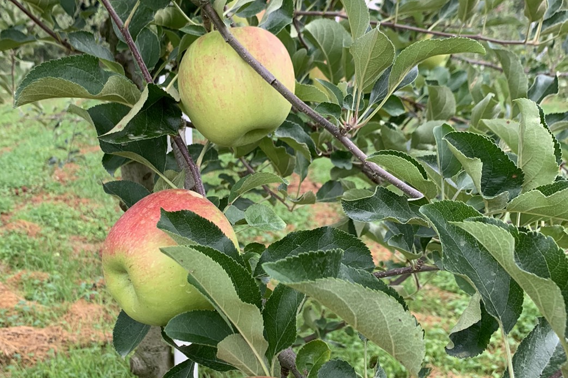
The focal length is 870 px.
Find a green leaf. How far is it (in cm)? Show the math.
Position in the image: (363, 312)
Edge pixels: (267, 263), (423, 349)
Apparent span = √((423 − 267)² + (349 − 263)²) = 178 px
Actual span ≈ 8.8 cm
Depth = focal length × actual span / apparent span = 870 × 8.8 / 178 = 43.0 cm
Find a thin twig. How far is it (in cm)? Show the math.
Position in the image: (411, 28)
Edge pixels: (295, 11), (535, 45)
Apparent span = √((535 − 295)² + (45 − 11)²) = 242 px
Actual span ≈ 23.8 cm
Depth = focal length × actual span / apparent span = 870 × 23.8 / 242 = 85.6 cm
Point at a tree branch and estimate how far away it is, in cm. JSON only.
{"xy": [138, 58], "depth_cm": 58.0}
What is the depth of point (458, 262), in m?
0.444
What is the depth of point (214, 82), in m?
0.552
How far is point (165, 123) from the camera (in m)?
0.568
